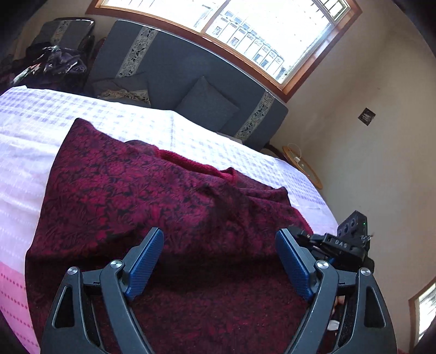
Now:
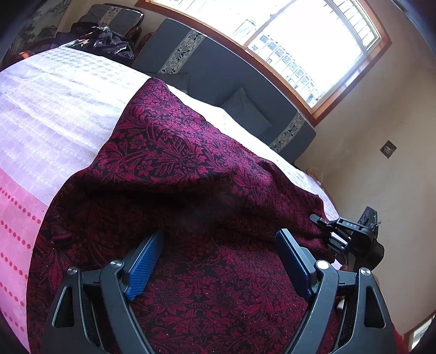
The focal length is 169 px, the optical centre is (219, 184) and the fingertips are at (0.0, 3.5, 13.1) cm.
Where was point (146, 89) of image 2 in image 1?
[67, 140]
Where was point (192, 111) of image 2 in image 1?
[118, 145]
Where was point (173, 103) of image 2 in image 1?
[95, 145]
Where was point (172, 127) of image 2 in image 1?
[80, 188]
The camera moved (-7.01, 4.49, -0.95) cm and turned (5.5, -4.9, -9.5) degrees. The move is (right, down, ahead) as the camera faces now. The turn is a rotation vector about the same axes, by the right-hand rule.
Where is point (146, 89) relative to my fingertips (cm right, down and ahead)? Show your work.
Same point in image 1: (67, 140)
Lens distortion: too large to triangulate
Depth ≈ 16.3 cm
Right of the camera ≈ -8.6 cm
Down from the camera ≈ -11.2 cm
Offset = (right, down, depth) - fingertips = (-8.6, -11.2, 16.3) - (0.0, 3.5, 13.1) = (-8.6, -14.7, 3.2) cm
Between the fingers? no
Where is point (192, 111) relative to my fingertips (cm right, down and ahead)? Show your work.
Same point in image 1: (118, 145)
Lens distortion: too large to triangulate
Depth ≈ 20.5 cm
Right of the camera ≈ -3.5 cm
Down from the camera ≈ -9.6 cm
Offset = (right, down, depth) - fingertips = (-3.5, -9.6, 20.5) - (0.0, 3.5, 13.1) = (-3.5, -13.1, 7.4) cm
Between the fingers? no
